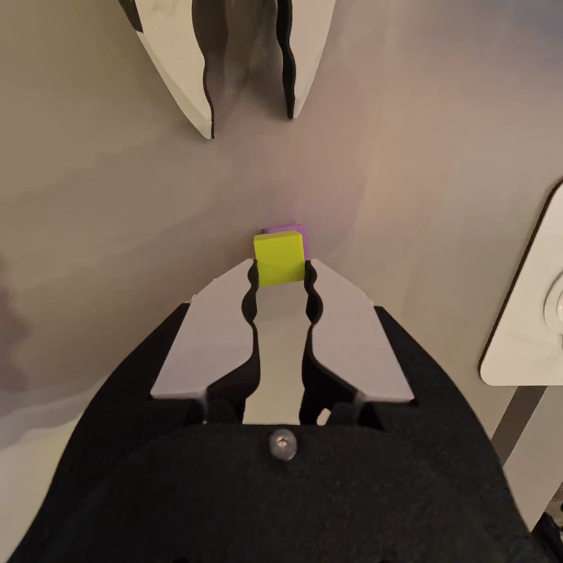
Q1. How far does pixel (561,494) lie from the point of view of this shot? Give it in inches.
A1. That's 73.8 in.

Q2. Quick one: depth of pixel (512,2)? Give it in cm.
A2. Depth: 16.6 cm.

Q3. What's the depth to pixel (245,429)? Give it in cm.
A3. The depth is 5.1 cm.

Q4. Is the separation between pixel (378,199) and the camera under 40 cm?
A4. Yes

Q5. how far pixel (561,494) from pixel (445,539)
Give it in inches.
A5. Around 130.0 in, point to point.

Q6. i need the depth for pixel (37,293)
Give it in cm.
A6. I'd say 16.6 cm.

